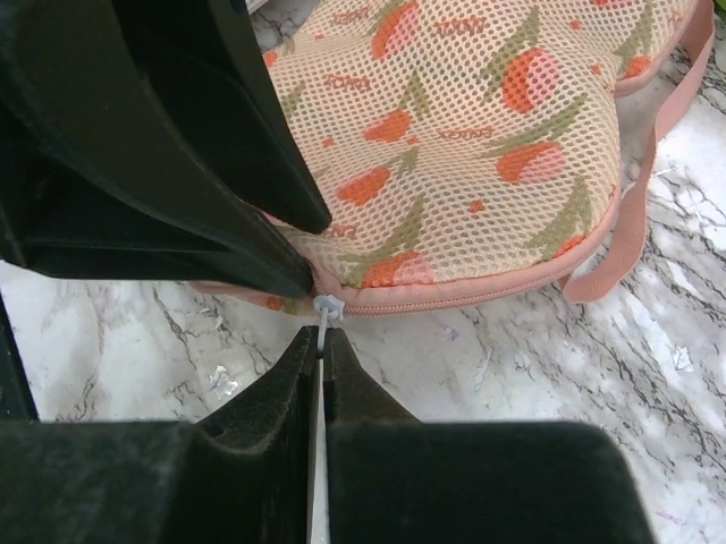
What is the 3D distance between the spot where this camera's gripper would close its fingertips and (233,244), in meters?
0.045

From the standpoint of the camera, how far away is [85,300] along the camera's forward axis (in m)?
0.245

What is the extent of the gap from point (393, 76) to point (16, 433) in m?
0.207

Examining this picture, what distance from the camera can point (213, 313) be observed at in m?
0.238

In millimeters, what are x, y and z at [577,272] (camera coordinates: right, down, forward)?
(99, 0, 230)

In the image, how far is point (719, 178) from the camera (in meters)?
0.241

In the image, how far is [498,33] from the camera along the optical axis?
0.201 metres

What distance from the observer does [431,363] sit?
0.224 meters

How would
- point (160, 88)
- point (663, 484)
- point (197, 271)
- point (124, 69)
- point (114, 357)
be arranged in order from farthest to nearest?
1. point (114, 357)
2. point (663, 484)
3. point (197, 271)
4. point (160, 88)
5. point (124, 69)

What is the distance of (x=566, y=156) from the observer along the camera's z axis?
175 mm

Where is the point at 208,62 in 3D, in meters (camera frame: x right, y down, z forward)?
(-0.034, -0.046, 0.108)

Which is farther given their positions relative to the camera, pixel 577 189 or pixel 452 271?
pixel 577 189

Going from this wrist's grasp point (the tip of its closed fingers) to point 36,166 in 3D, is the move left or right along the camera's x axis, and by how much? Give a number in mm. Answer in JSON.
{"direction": "left", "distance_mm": 53}

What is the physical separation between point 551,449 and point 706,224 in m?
0.252

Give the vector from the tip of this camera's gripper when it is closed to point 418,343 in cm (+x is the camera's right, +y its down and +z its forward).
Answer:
(3.8, 1.4, 7.9)

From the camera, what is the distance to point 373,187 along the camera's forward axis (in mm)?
173

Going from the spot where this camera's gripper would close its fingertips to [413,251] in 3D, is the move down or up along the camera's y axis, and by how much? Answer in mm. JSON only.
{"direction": "up", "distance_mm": 26}

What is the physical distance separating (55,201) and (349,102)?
135mm

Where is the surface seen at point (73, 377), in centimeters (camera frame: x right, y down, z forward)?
(-14.2, 5.2, 23.4)

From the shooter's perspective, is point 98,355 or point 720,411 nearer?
point 720,411

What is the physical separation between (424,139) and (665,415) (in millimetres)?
155

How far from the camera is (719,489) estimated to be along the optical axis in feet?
0.663

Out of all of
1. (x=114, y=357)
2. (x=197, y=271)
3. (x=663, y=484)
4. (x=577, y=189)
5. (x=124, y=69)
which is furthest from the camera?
(x=114, y=357)

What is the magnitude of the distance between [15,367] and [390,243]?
209mm

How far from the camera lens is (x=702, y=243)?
23.2 cm

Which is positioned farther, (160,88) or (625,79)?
(625,79)

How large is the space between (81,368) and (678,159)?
1.021 feet
